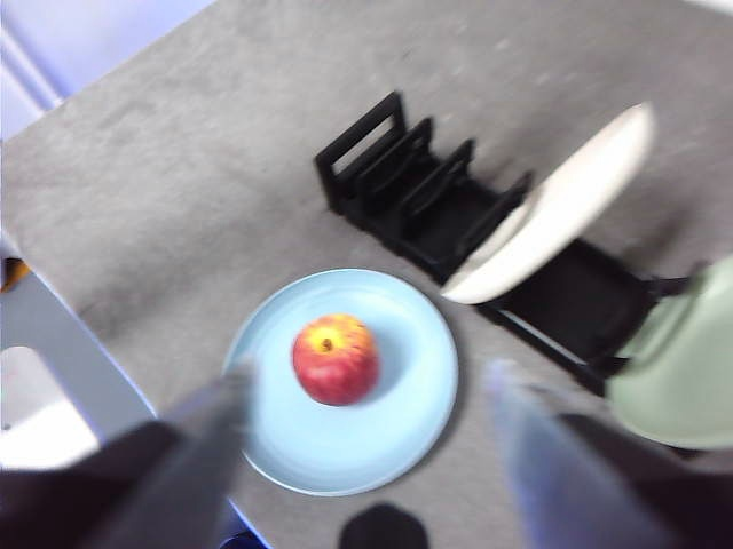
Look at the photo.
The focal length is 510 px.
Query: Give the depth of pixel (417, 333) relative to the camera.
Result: 46.3 centimetres
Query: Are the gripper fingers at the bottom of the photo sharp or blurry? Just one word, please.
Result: Blurry
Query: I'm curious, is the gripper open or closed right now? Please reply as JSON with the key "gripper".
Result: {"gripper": "open"}
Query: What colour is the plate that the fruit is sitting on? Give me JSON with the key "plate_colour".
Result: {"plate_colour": "light blue"}
